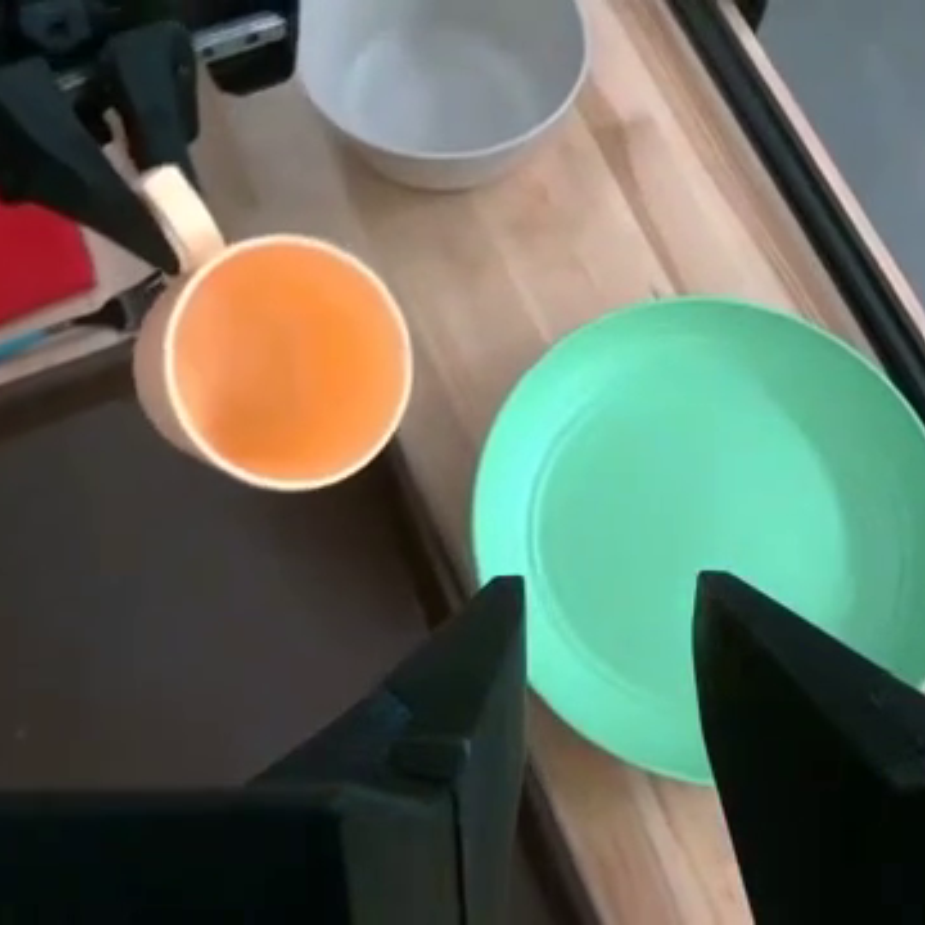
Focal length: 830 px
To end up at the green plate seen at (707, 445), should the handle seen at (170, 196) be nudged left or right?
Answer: right
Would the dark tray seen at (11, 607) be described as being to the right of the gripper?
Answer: nope
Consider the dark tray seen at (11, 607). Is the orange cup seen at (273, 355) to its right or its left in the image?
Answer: right
